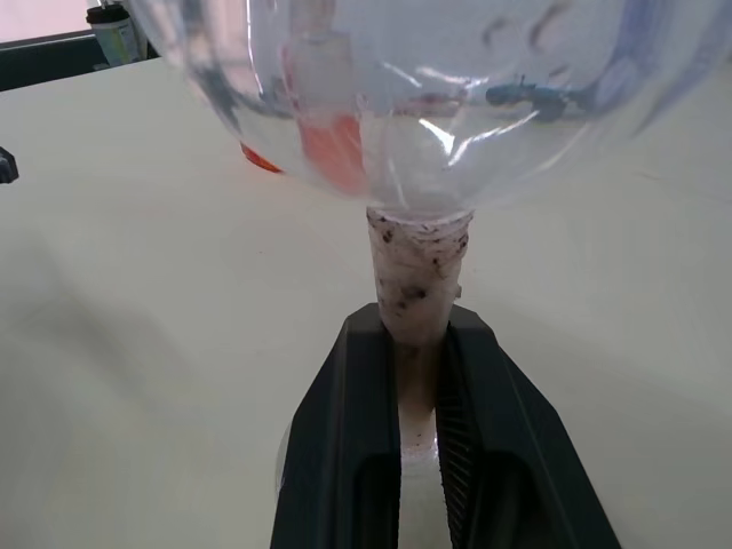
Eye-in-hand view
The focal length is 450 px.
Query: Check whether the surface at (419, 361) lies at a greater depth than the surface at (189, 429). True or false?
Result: False.
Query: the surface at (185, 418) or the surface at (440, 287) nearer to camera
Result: The surface at (440, 287).
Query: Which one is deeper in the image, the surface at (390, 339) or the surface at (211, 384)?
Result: The surface at (211, 384).
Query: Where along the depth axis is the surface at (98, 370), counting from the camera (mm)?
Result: 150 mm.
